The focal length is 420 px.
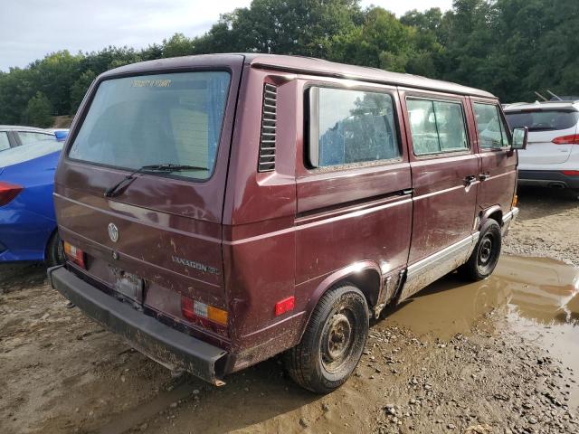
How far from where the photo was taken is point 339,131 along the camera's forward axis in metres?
2.64

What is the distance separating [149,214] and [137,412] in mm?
1269

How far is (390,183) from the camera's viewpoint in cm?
294

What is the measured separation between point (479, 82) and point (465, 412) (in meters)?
33.9

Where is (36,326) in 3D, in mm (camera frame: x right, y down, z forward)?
(-2177, 947, 3658)

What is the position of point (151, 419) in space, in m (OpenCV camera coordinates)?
(-0.83, 1.22, 2.56)

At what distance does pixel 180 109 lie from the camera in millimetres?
2398

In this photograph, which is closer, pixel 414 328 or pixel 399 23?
pixel 414 328

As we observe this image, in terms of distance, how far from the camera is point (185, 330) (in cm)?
234

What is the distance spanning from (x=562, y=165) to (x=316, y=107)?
22.3 ft

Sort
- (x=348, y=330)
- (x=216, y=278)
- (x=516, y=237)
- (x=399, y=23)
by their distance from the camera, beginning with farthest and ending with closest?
1. (x=399, y=23)
2. (x=516, y=237)
3. (x=348, y=330)
4. (x=216, y=278)

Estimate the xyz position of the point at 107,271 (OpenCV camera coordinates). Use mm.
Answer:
(-1196, 359, 2787)

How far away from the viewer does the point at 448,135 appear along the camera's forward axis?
3.78 meters

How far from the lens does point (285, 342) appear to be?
2.40m

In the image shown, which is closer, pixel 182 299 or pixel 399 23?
pixel 182 299

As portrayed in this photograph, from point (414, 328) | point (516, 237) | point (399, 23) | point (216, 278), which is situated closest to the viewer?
point (216, 278)

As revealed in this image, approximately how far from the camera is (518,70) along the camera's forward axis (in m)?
30.0

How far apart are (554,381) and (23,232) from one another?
15.5ft

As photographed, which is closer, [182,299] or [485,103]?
[182,299]

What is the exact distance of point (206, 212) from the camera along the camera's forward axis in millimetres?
2068

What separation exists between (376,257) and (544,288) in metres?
2.71

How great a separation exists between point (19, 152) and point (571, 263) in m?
6.80

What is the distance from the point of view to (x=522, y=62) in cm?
2981
